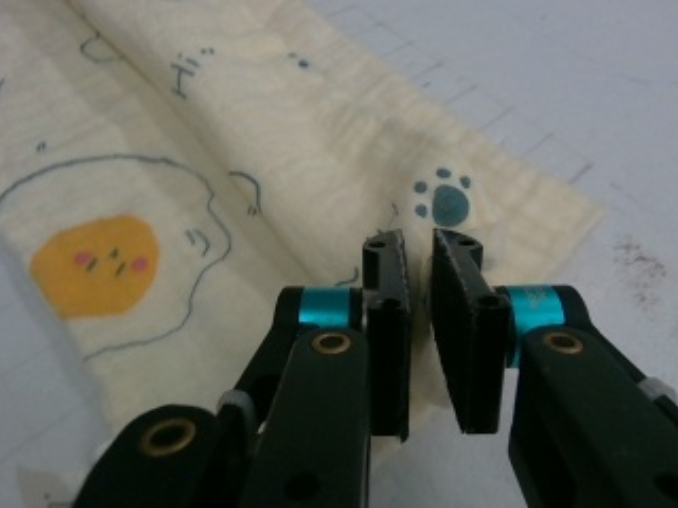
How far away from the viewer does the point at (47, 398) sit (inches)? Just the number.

4.8

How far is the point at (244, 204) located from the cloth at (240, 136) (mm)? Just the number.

21

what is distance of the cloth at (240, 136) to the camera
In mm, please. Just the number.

143

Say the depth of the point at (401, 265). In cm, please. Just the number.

8.7

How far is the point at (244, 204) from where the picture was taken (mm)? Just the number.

148

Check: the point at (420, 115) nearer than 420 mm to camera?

Yes

